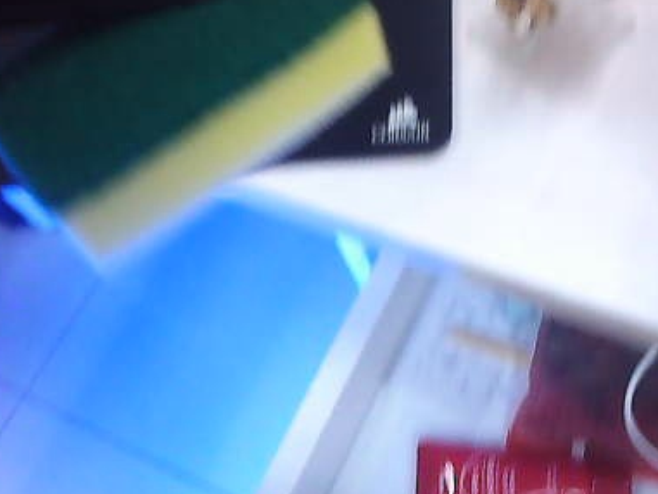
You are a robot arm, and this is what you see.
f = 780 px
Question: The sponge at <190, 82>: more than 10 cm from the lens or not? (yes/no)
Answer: Yes.

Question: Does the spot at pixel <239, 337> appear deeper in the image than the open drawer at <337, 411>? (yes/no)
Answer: Yes.

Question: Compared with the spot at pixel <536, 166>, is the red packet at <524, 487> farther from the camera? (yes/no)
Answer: Yes.

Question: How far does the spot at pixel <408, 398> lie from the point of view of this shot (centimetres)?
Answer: 49.7 cm.

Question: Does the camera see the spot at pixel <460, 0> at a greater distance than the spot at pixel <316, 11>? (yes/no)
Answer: Yes.

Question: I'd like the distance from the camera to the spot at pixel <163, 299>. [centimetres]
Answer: 126.6 cm.

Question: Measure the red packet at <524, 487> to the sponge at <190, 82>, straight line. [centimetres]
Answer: 32.6 cm.

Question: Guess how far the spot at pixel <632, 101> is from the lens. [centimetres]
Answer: 36.9 cm.

